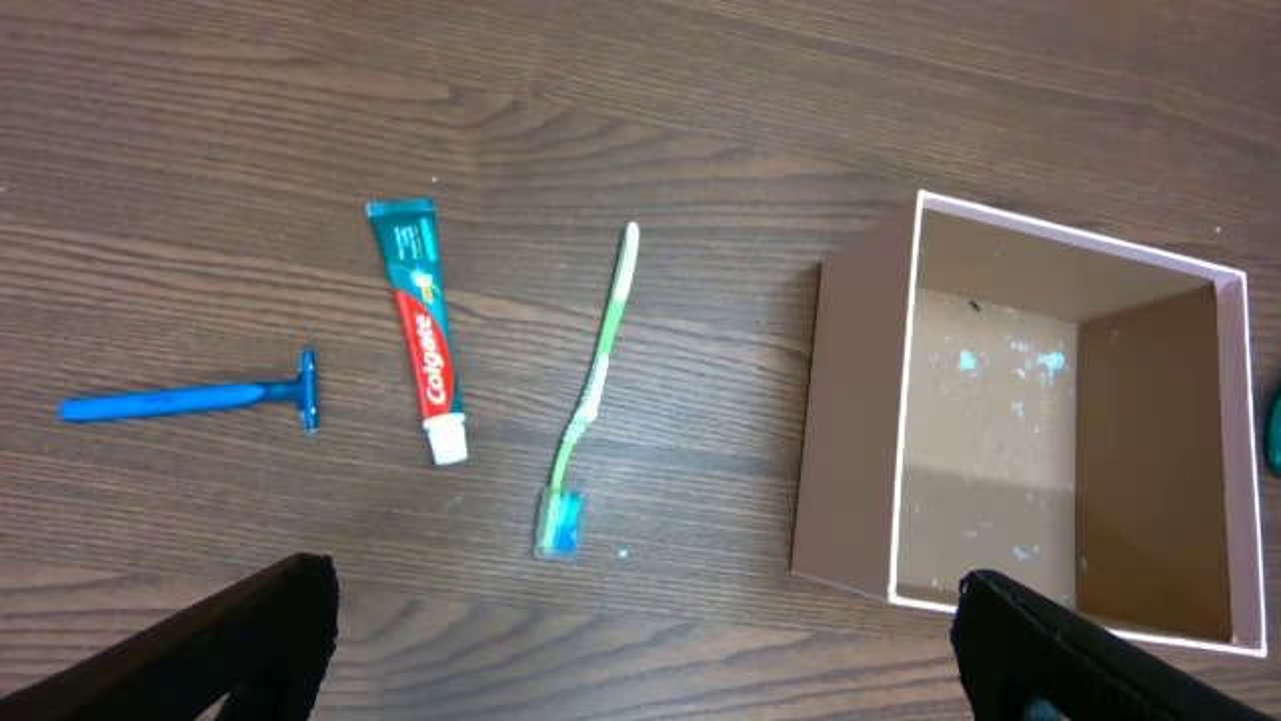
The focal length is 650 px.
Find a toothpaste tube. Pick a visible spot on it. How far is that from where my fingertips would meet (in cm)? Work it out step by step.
Where the fingertips would meet: at (636, 592), depth: about 9.5 cm
Toothpaste tube: at (403, 219), depth: about 34.8 cm
Forward = object depth - fingertip depth = 34.8 - 9.5 = 25.3 cm
Right of the fingertips: about -12.8 cm
Down from the fingertips: about -11.0 cm
Distance = sqrt(forward^2 + right^2 + down^2) = sqrt(25.3^2 + (-12.8)^2 + (-11.0)^2) = 30.4 cm
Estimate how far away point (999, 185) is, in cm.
43.7
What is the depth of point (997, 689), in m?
0.084
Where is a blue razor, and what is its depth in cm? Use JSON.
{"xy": [95, 409], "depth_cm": 30.0}
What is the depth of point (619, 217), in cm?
38.2
